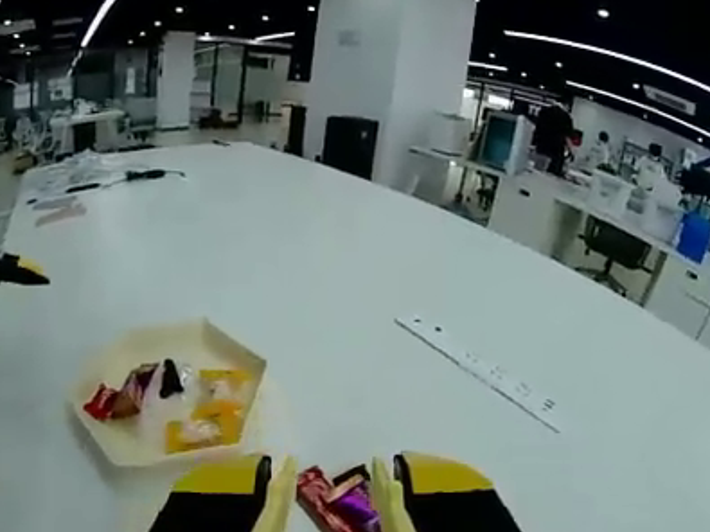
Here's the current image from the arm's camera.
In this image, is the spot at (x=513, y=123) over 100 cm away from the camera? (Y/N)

Y.

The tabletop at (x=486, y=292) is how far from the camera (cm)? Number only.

69.8

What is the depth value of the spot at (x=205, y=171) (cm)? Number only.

126.5

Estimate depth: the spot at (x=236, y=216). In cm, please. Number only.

87.6

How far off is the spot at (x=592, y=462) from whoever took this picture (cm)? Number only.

33.8

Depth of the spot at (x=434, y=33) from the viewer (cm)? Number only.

277.5

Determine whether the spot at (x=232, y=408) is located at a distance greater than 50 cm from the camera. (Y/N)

N.

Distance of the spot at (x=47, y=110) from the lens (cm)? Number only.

446.1

